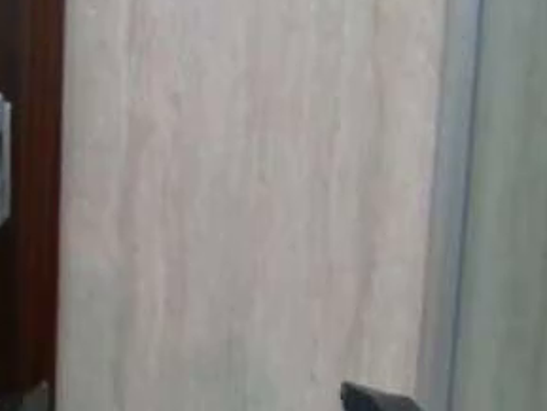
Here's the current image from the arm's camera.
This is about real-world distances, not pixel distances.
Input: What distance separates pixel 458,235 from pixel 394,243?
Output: 7.9 centimetres
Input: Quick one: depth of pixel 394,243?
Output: 85.9 centimetres
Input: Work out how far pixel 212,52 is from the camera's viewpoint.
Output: 79.3 centimetres
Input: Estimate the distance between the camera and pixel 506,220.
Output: 76.6 centimetres
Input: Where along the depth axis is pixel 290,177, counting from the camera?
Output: 82.6 centimetres
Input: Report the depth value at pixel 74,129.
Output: 77.1 centimetres
